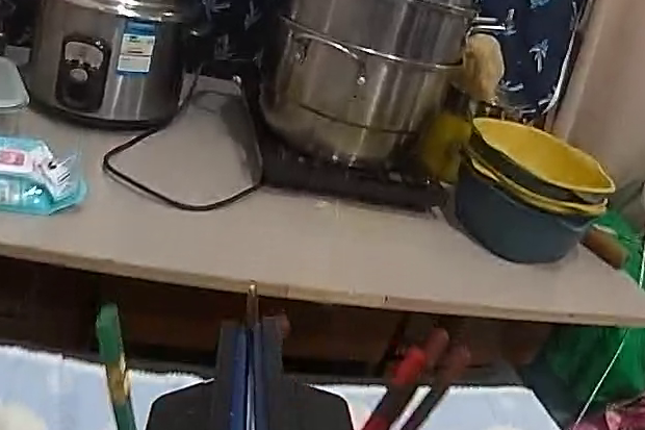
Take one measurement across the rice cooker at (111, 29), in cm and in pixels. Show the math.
Physical span ≈ 21.9 cm
Endpoints: (37, 11), (185, 47)
Span in pixels = √((185 - 37)² + (47 - 11)²) = 152 px
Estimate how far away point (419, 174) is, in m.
0.933
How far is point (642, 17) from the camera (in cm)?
104.1
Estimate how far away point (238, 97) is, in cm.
119.7
